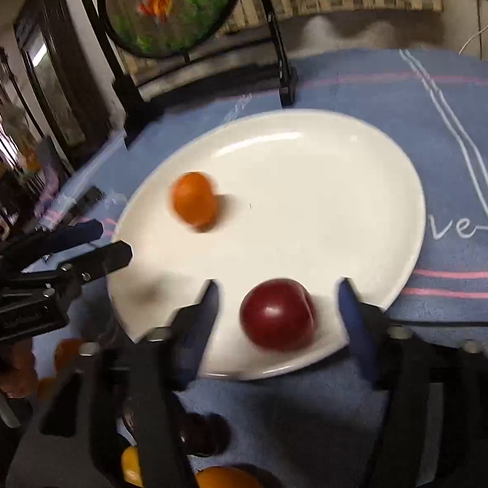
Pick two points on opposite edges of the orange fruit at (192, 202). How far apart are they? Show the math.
Real span ~ 3.8 cm
Opposite edges: (172, 211), (215, 193)
Span in pixels = sqrt((215 - 172)**2 + (211 - 193)**2) = 47 px
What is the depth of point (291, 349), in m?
0.117
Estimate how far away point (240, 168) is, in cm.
25.6
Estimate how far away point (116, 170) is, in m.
0.382
